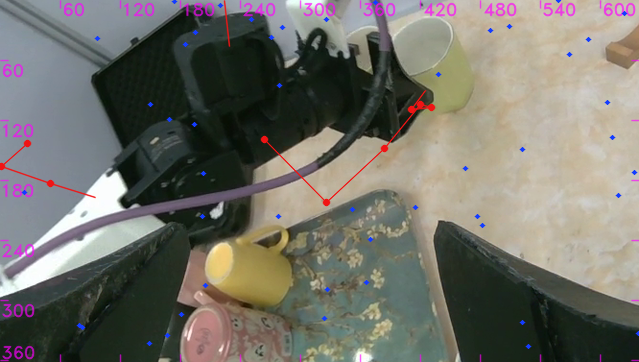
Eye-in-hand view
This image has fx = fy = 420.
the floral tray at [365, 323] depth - 50.7cm
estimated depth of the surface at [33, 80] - 79.2cm
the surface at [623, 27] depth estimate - 46.1cm
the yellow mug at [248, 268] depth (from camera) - 54.1cm
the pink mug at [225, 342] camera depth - 47.1cm
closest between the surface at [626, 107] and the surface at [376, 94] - the surface at [376, 94]
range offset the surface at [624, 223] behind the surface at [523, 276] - 30.1cm
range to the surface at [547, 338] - 7.7cm
